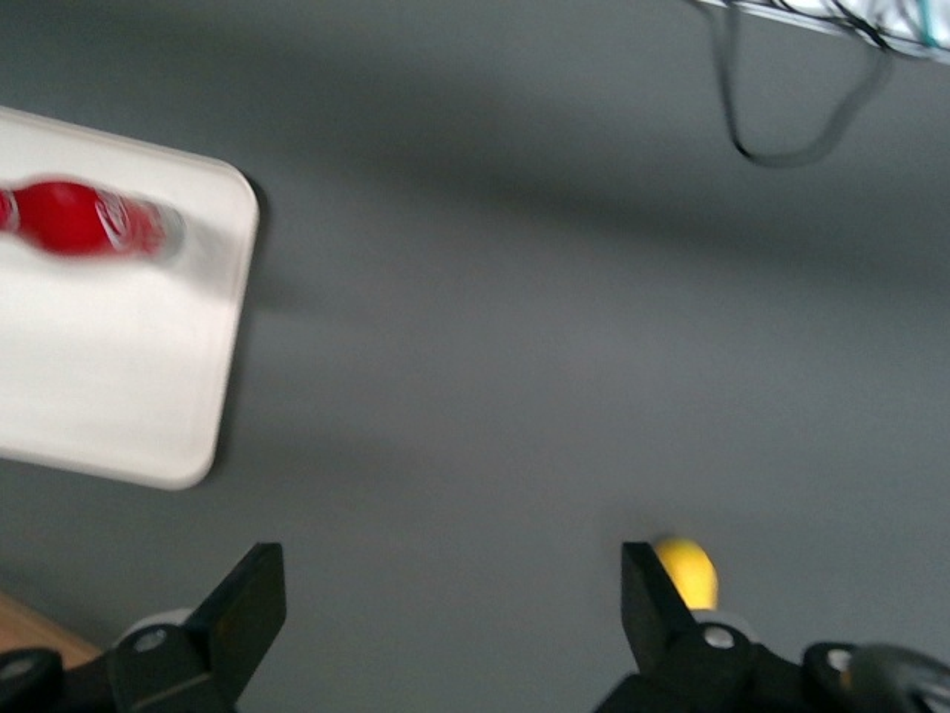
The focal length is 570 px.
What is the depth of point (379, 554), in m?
0.505
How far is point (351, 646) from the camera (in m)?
0.512
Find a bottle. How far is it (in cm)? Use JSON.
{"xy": [82, 222], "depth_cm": 34.0}
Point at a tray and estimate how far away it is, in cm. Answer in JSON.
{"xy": [120, 373], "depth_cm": 46.8}
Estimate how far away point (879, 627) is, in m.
0.554
